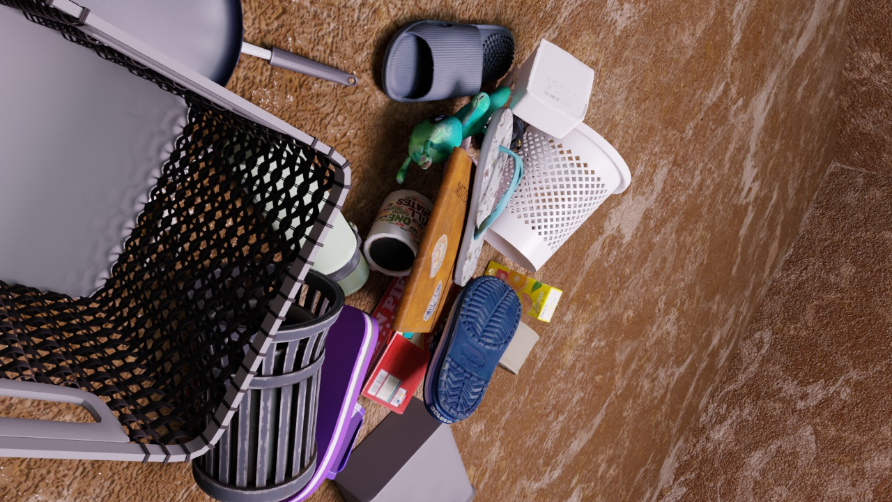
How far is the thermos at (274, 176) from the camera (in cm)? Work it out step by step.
Edge pixels: (248, 137), (353, 293)
Actual size across the line of sight ≈ 21.6 cm
Size in the image = √((353 - 248)² + (293 - 137)²) = 188 px
Focal length ≈ 640 px
Distance = focal length × actual size / size in the image = 640 × 21.6 / 188 = 73.5 cm
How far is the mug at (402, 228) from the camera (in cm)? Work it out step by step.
Edge pixels: (414, 191), (382, 273)
Actual size across the line of sight ≈ 11.7 cm
Size in the image = √((414 - 382)² + (273 - 191)²) = 88 px
Distance = focal length × actual size / size in the image = 640 × 11.7 / 88 = 85.1 cm
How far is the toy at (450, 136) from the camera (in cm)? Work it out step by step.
Edge pixels: (396, 180), (509, 88)
Actual size across the line of sight ≈ 19.1 cm
Size in the image = √((509 - 396)² + (180 - 88)²) = 146 px
Distance = focal length × actual size / size in the image = 640 × 19.1 / 146 = 83.7 cm
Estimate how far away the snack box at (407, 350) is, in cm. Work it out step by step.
Edge pixels: (402, 278), (381, 405)
Actual size across the line of sight ≈ 18.9 cm
Size in the image = √((402 - 381)² + (405 - 278)²) = 129 px
Distance = focal length × actual size / size in the image = 640 × 18.9 / 129 = 93.8 cm
